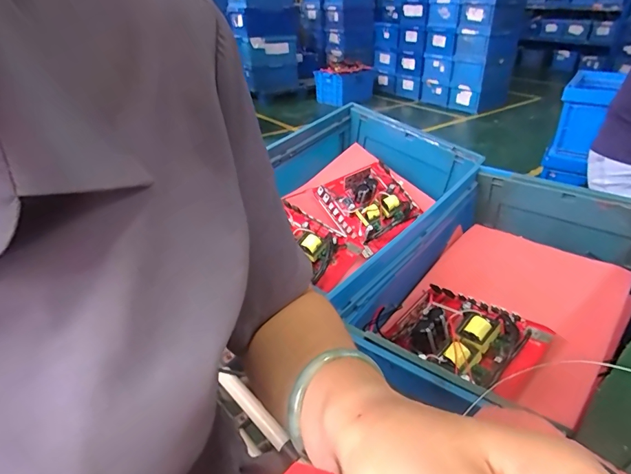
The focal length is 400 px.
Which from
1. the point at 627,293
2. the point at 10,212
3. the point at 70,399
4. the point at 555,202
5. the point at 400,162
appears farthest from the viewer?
the point at 400,162

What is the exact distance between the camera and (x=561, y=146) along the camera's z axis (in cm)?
128.9

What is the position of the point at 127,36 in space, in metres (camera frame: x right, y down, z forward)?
(-0.075, -0.081, 0.168)

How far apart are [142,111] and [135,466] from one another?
0.137m

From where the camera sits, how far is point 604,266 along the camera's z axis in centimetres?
62.6

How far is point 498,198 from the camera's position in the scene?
765mm

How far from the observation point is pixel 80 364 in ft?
0.478

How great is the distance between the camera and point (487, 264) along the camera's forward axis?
811 mm

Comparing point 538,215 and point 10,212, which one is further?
point 538,215

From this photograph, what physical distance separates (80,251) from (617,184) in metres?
1.159

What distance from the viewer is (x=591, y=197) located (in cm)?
65.5

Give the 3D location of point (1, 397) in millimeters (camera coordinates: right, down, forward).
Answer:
(-99, 51, 136)

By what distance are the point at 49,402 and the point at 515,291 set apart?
2.709ft

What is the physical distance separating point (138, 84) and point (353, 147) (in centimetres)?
80.2

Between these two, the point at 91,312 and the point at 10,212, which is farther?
the point at 91,312

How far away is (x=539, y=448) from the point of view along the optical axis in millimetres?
110

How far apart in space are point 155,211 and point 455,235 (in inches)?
27.34

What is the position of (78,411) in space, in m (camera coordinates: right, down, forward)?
(-0.080, 0.059, 0.143)

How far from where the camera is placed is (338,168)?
0.972 m

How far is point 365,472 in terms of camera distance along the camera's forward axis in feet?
0.413

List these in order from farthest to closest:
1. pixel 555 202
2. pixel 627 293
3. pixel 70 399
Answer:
1. pixel 555 202
2. pixel 627 293
3. pixel 70 399

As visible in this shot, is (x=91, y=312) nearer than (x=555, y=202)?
Yes

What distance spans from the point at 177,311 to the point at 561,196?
73.5cm
